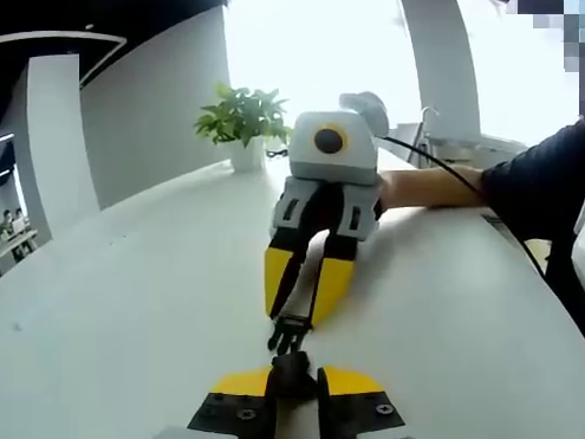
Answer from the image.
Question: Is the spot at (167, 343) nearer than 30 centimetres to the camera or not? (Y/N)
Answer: Y

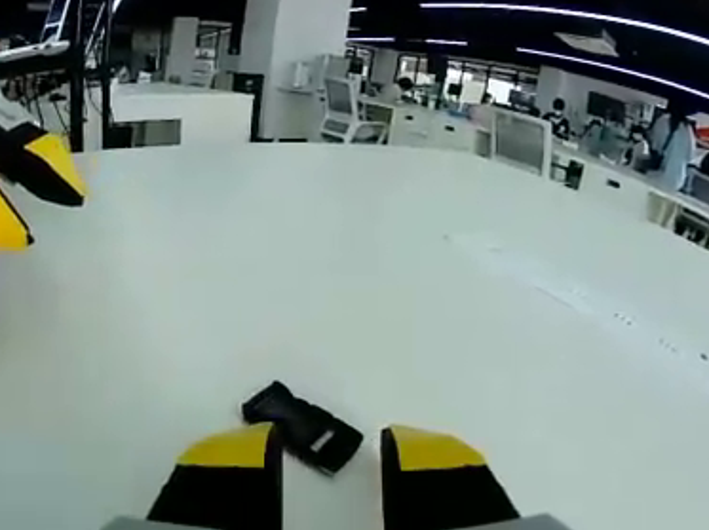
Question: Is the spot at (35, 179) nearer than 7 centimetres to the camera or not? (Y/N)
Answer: N

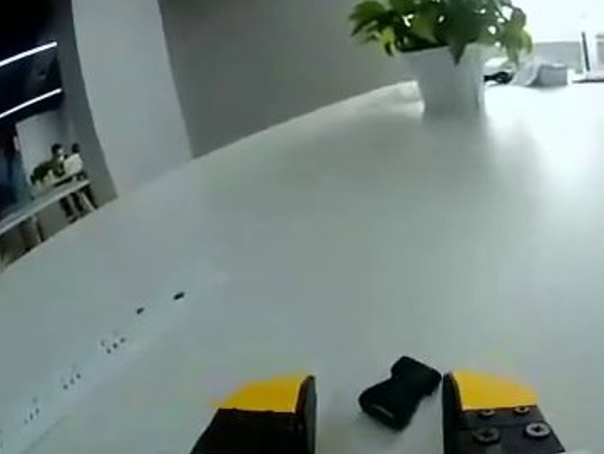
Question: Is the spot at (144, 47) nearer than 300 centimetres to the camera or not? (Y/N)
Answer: Y

